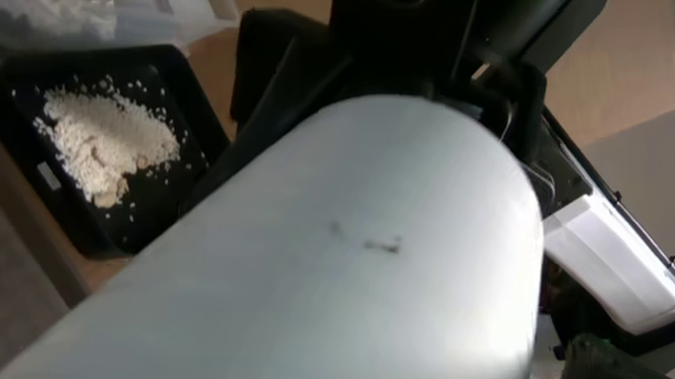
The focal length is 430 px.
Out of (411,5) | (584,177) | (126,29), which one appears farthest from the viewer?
(126,29)

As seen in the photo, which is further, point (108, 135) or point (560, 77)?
point (560, 77)

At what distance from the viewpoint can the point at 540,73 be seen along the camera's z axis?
20.5cm

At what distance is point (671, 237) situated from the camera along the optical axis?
10.065 ft

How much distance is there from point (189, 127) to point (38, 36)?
0.21 metres

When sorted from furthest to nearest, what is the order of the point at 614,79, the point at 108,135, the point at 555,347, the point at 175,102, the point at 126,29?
1. the point at 614,79
2. the point at 175,102
3. the point at 126,29
4. the point at 108,135
5. the point at 555,347

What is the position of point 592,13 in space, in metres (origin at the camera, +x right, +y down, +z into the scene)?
(0.117, -0.080, 0.191)

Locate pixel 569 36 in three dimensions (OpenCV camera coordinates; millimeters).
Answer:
(109, -72, 197)

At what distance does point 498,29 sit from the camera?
18.9 cm

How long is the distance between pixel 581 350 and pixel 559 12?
15.9 cm

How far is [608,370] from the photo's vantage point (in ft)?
0.24

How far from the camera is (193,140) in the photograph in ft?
1.97

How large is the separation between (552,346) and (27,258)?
17.67 inches

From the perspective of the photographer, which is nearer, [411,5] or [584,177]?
[411,5]

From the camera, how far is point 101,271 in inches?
15.57

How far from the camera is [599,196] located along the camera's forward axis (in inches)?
9.96

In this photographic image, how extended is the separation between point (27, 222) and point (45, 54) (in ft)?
0.54

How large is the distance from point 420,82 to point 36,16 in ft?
1.40

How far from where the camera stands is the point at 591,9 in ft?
0.62

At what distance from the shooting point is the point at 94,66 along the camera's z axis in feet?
1.54

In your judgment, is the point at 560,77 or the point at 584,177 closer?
the point at 584,177

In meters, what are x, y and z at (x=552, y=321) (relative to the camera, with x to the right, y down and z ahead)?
(0.201, 0.123, 0.382)

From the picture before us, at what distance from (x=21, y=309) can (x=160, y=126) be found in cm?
27.7
